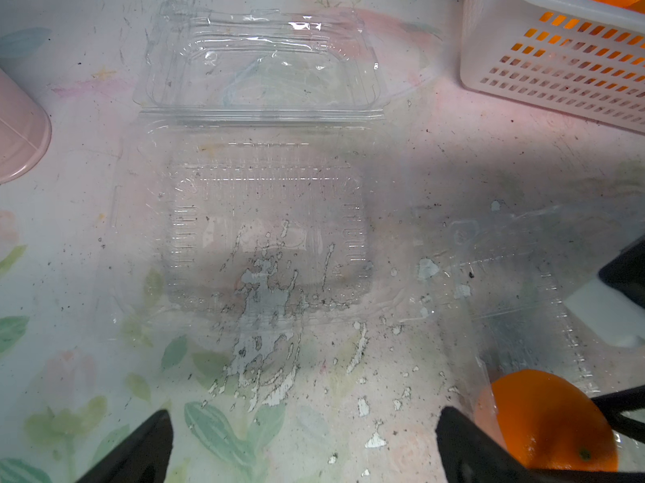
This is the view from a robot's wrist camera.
### Estimate the distance between the camera and the empty container located at <262, 234>.
0.240 metres.

### distance camera the spot at pixel <580, 240>
0.285 metres.

### Please tell me the depth of the spot at pixel <326, 334> as seen from the camera.
0.222 metres.

### I need to know which of the spot at pixel <363, 444> and the spot at pixel <511, 463> is farther from the camera.
The spot at pixel <363, 444>.

### How far does the table located at <52, 292> lie from the point of view of this shot?
0.201 metres.

### From the camera, how far is the spot at pixel <442, 460>?
0.088 metres.

### I'd like the distance from the camera to the spot at pixel <504, 362>.
0.236 metres.

